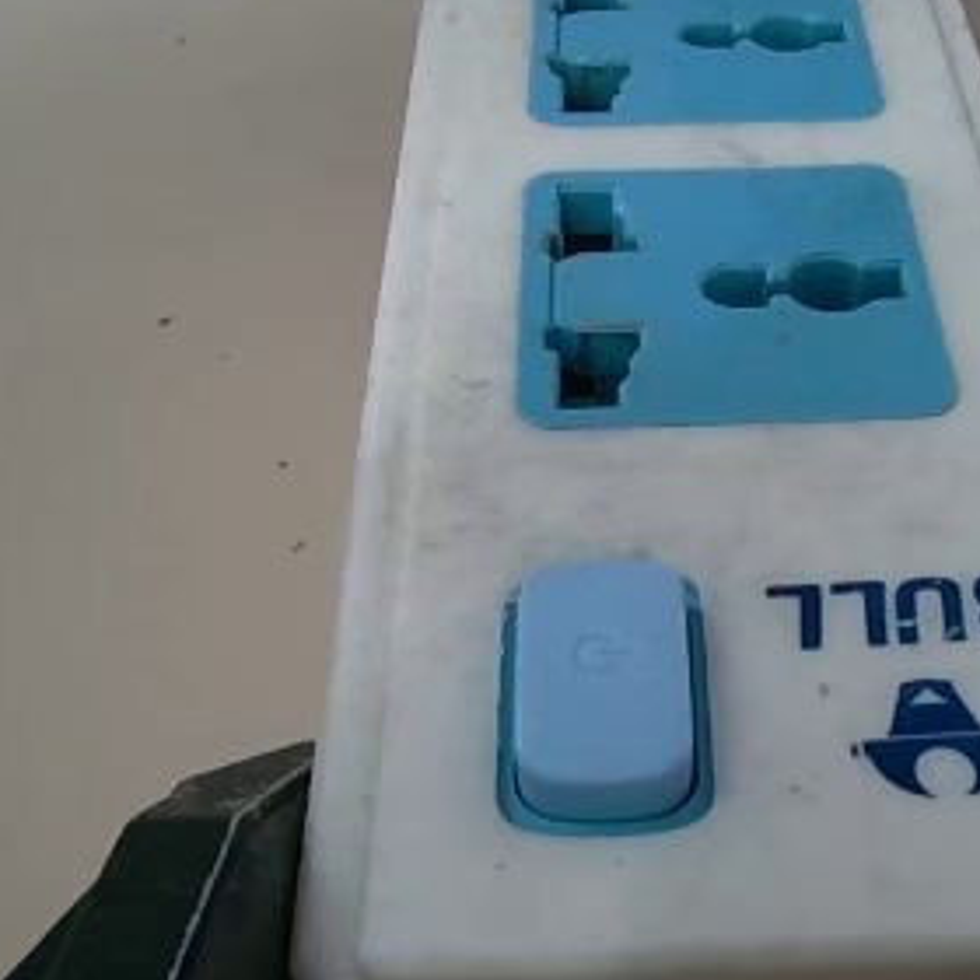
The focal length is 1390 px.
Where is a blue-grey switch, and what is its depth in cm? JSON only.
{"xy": [603, 750], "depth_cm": 7.7}
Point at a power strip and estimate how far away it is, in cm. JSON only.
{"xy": [775, 810], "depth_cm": 7.8}
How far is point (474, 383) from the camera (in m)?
0.099
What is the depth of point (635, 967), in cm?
7.3
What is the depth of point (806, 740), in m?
0.080
